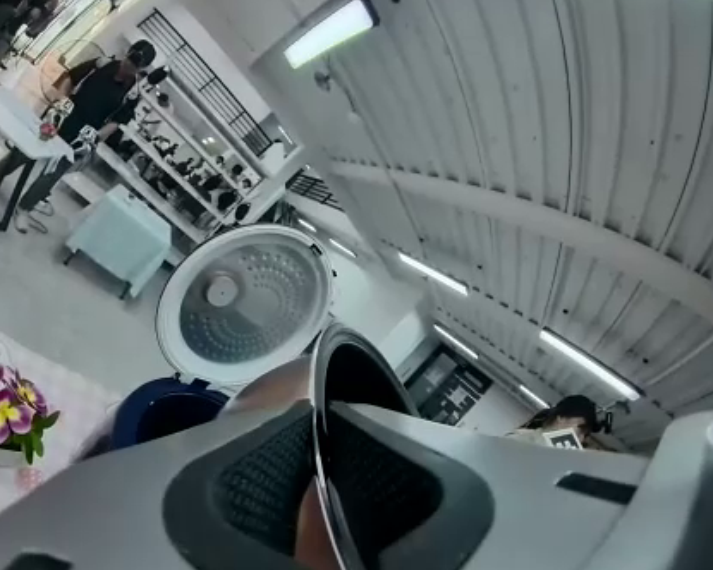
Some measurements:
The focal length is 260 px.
Judging from the image, how far is the spot at (526, 315) from the spot at (485, 351)? I need it in feet. approx. 5 ft
Judging from the image, how far is the spot at (397, 187) from the spot at (327, 297)? I need it in feet. approx. 9 ft
Judging from the image, how far is the spot at (469, 100) from the spot at (423, 193)? I need it in feet. approx. 3 ft
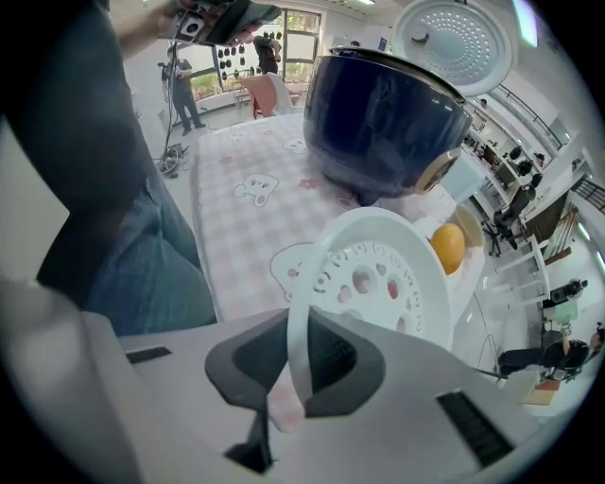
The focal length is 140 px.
Judging from the image, how far is the spot at (199, 164) from the spot at (275, 261)? I need it in feet. approx. 1 ft
Judging from the image, how far is the spot at (369, 118) from the spot at (205, 229)? I need it in feet. approx. 1 ft
